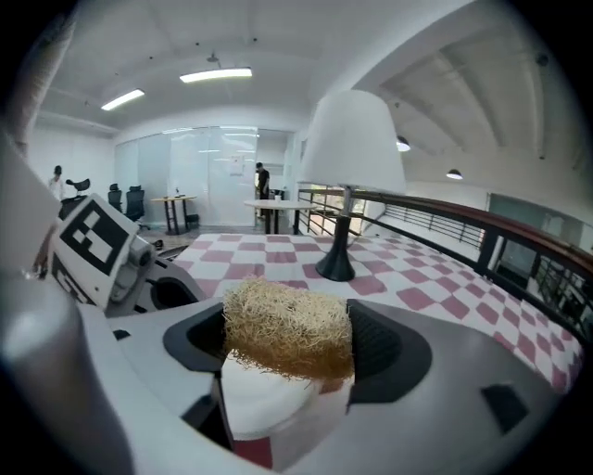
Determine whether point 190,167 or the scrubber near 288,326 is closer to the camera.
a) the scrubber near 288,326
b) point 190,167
a
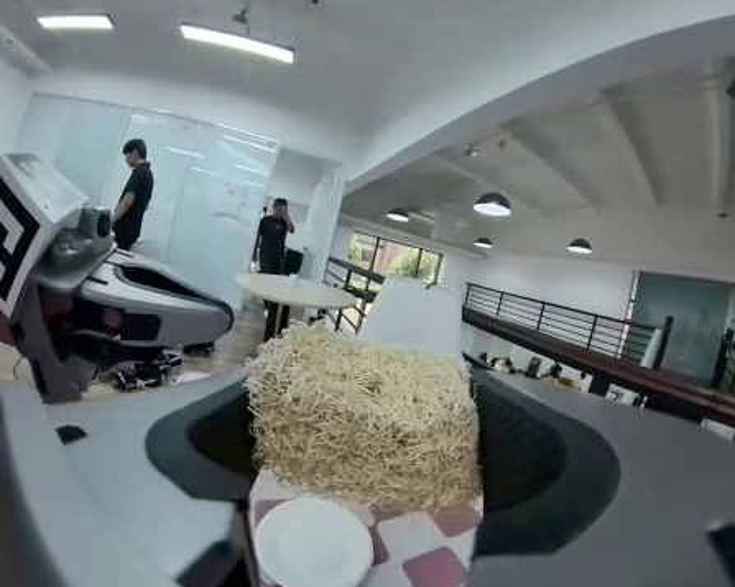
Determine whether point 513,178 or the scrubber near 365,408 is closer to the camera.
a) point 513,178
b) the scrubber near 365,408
b
